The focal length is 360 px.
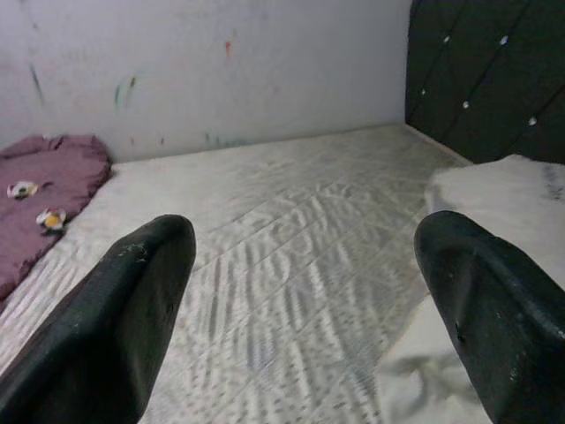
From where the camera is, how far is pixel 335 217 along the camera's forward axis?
89.0cm

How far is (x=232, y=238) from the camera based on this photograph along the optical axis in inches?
33.53

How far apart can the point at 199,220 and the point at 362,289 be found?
19.01 inches

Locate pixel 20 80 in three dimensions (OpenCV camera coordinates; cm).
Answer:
(-95.1, -47.8, 128.6)

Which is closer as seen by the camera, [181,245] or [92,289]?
[92,289]

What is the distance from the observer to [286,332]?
1.929ft

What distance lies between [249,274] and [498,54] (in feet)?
2.715

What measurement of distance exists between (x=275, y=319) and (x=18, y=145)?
4.237 feet

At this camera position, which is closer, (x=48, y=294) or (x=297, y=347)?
(x=297, y=347)

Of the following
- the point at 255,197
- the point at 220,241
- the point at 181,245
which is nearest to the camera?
the point at 181,245

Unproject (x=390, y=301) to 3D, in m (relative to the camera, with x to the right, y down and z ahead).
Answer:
(0.185, 0.154, 0.626)

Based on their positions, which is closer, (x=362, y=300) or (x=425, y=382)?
(x=425, y=382)

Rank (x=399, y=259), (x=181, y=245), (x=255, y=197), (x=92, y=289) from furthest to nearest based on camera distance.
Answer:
(x=255, y=197)
(x=399, y=259)
(x=181, y=245)
(x=92, y=289)

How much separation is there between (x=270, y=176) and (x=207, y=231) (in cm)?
34.6

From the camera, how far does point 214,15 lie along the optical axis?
4.136 ft

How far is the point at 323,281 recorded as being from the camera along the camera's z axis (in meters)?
0.689

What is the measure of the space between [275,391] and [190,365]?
0.144 meters

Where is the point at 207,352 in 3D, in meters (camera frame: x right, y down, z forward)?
(-0.122, 0.220, 0.569)

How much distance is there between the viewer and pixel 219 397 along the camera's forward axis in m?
0.499

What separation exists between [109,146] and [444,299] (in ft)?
5.088

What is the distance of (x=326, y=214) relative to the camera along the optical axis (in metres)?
0.907

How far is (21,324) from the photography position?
0.673m

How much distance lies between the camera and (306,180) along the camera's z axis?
109.5 cm
